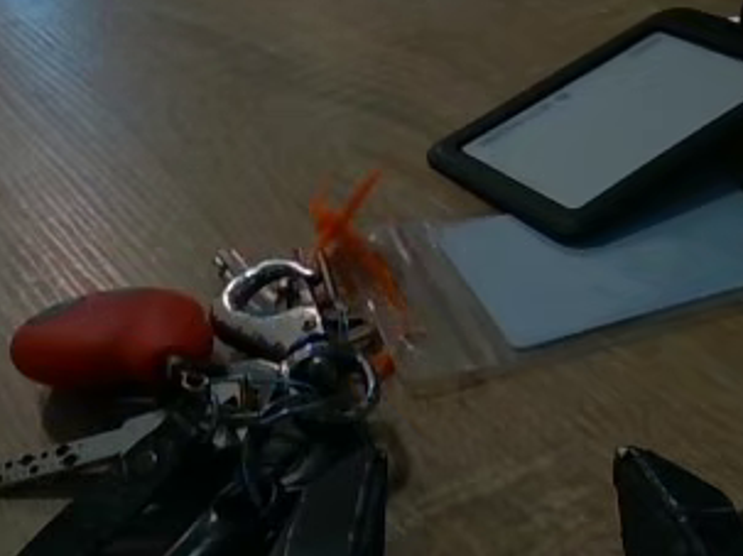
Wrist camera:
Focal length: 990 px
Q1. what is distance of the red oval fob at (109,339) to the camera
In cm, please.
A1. About 20.8 cm.

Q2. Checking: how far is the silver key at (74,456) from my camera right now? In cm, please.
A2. About 20.2 cm.

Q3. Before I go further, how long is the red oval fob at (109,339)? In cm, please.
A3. About 4.3 cm.

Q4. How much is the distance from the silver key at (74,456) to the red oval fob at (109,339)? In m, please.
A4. About 0.026 m.

